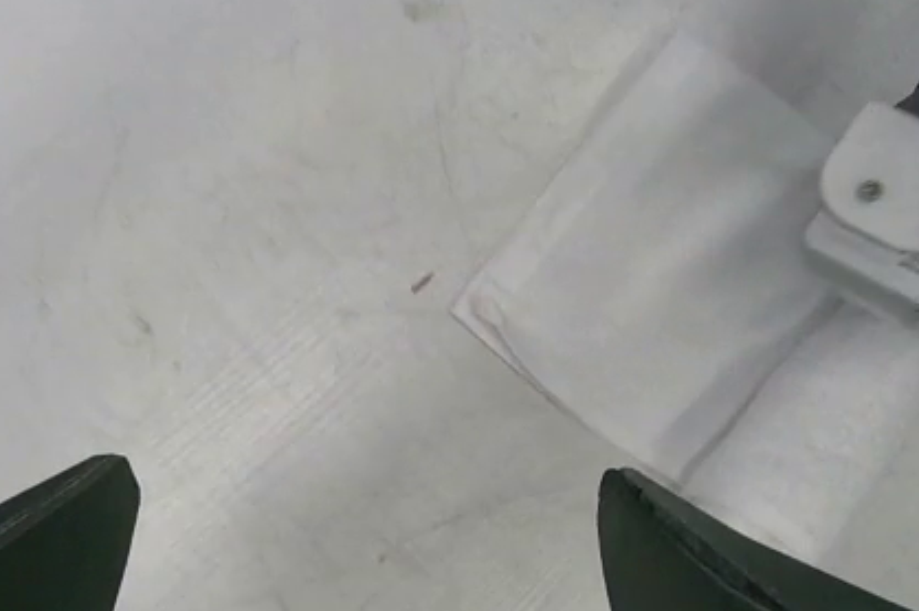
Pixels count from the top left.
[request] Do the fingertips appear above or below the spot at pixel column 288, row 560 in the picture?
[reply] above
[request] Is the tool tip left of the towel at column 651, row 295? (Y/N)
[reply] Y
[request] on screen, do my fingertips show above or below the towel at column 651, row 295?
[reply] below
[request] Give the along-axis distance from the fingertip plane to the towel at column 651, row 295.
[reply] 20.5 cm
